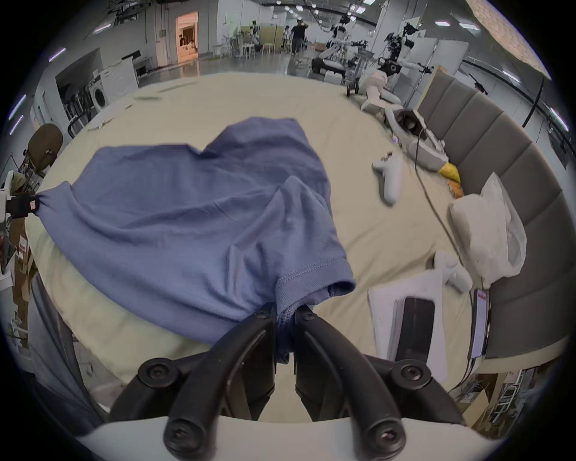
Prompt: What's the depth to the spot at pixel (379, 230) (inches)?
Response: 9.6

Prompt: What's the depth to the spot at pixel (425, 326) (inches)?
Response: 6.7

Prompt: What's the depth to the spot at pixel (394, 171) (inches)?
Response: 10.8

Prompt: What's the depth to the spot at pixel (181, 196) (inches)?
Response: 7.3

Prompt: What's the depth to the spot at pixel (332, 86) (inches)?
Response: 24.1

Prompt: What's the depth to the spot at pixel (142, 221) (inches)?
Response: 6.1

